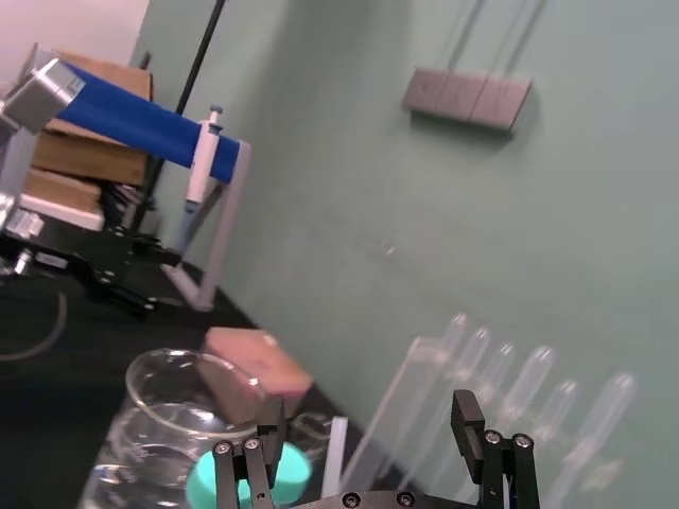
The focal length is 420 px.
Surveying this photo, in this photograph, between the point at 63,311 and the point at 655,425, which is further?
the point at 655,425

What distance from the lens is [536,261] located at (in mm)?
688

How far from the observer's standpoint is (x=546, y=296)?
66.8 centimetres

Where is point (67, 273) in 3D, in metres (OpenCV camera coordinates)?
(-0.238, 0.010, 0.357)

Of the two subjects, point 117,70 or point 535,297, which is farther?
point 117,70

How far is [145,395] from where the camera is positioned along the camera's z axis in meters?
0.281

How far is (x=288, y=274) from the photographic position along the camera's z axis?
1.087 metres

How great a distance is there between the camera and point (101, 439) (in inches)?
13.47

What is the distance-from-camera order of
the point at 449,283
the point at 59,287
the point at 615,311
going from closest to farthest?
the point at 59,287 → the point at 615,311 → the point at 449,283

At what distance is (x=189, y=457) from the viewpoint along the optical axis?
0.736ft

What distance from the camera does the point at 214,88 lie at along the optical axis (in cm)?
151.0

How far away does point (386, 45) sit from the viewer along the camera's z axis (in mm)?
986

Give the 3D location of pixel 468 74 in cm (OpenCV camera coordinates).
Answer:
(23.5, -35.3, 78.4)

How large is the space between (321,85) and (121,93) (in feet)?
2.250

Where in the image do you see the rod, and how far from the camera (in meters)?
(335, 459), 0.180 meters

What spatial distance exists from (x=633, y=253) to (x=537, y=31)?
0.436 metres

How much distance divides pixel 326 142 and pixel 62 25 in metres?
1.769

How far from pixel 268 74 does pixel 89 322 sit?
103.4 cm
